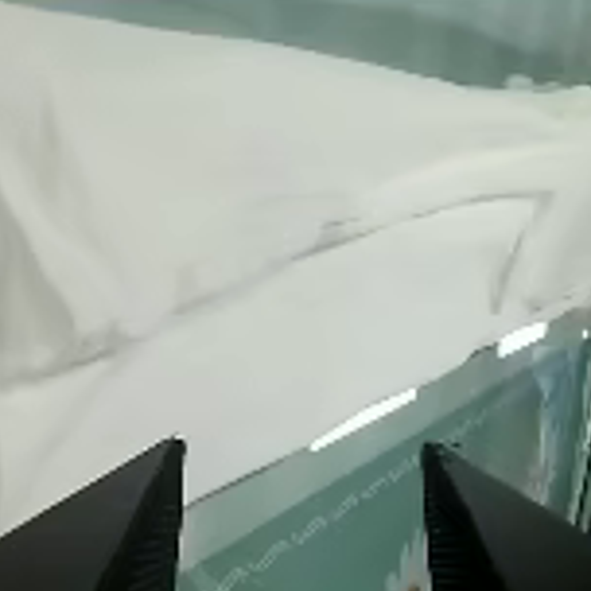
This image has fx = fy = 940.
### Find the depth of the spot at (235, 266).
33.1 cm

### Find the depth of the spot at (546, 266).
68.5 cm

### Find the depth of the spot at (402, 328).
47.3 cm

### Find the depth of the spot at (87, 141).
25.6 cm

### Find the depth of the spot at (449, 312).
52.9 cm

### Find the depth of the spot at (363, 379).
44.5 cm

